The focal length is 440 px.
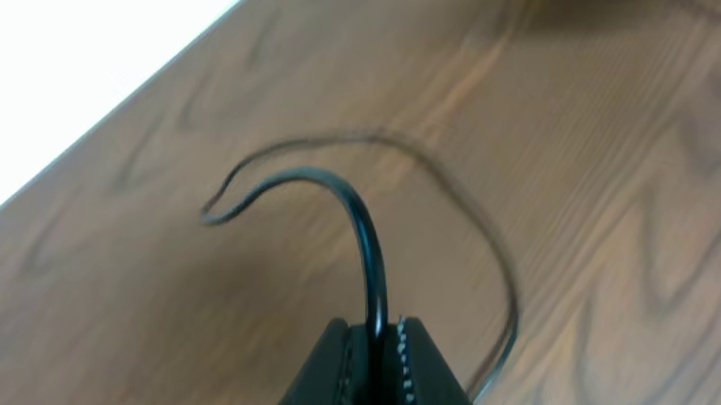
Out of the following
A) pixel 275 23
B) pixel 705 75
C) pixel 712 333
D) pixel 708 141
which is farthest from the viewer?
pixel 275 23

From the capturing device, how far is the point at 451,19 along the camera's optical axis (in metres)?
0.50

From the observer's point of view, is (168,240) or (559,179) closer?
(559,179)

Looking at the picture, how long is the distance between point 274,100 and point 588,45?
341mm

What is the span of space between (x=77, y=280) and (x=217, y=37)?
0.33 m

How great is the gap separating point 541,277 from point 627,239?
0.255 feet

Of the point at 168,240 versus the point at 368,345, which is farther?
the point at 168,240

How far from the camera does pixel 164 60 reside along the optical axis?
21.68 inches

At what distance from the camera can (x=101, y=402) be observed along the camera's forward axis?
36.5 centimetres

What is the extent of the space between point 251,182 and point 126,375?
196 millimetres

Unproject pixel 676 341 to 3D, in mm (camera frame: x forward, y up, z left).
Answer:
(309, -100, -226)

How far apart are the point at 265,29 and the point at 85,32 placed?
194 mm

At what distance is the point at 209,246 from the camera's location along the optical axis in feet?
1.36

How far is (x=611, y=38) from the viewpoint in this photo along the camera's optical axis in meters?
0.45

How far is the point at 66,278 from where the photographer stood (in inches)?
16.81

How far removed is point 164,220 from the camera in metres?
0.44

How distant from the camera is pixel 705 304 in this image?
1.037ft

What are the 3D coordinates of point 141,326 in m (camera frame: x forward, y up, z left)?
(0.390, -0.107, 0.189)

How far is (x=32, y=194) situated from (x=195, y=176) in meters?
0.19

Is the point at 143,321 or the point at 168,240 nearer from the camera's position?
the point at 143,321

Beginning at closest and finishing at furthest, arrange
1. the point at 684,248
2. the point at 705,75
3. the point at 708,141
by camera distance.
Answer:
the point at 684,248 < the point at 708,141 < the point at 705,75

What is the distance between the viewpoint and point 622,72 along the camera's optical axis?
42.5 cm

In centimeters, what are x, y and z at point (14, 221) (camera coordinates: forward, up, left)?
(47.3, -2.0, 36.2)
